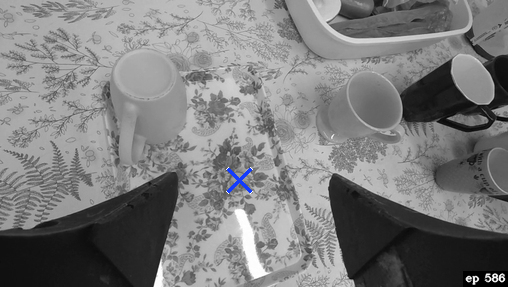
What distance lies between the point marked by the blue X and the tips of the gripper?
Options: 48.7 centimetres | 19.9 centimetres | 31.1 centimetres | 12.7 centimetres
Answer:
19.9 centimetres
